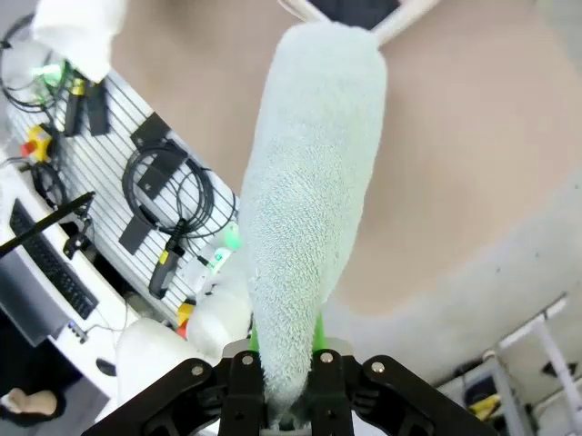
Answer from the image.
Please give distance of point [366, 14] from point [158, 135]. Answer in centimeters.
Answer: 52.0 cm
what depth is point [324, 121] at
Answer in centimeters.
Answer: 14.6 cm
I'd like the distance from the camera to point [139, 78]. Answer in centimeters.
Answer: 50.0 cm
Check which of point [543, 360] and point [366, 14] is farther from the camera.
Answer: point [543, 360]
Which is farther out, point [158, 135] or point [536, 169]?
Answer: point [158, 135]
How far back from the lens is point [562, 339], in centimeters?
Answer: 150.0 cm
